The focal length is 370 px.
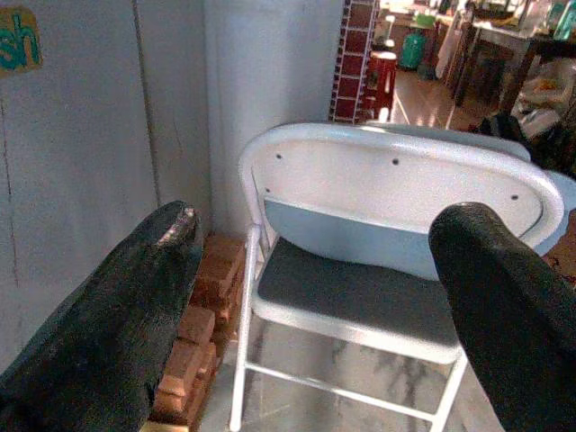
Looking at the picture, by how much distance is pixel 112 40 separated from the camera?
0.483 meters

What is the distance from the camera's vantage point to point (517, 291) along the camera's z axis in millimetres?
67

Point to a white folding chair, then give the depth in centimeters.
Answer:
[396,233], 57.4 centimeters

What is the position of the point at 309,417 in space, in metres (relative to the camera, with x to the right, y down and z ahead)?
(0.050, 0.494, 0.866)

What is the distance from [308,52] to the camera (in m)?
0.854

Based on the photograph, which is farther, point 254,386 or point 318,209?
point 254,386

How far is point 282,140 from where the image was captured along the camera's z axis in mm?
453

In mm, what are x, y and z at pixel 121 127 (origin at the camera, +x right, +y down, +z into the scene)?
(-245, -124, 528)

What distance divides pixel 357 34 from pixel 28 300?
2.574ft

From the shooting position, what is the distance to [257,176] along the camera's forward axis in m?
0.532

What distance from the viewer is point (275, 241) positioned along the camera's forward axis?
28.98 inches

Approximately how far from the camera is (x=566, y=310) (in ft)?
0.198

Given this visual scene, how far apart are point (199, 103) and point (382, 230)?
0.539 m

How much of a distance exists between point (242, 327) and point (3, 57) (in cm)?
55.0

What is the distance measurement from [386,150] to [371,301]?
1.066 ft

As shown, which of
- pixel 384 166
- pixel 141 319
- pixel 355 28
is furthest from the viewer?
pixel 355 28

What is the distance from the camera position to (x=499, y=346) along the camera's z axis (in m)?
0.072

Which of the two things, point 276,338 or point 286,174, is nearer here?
point 286,174
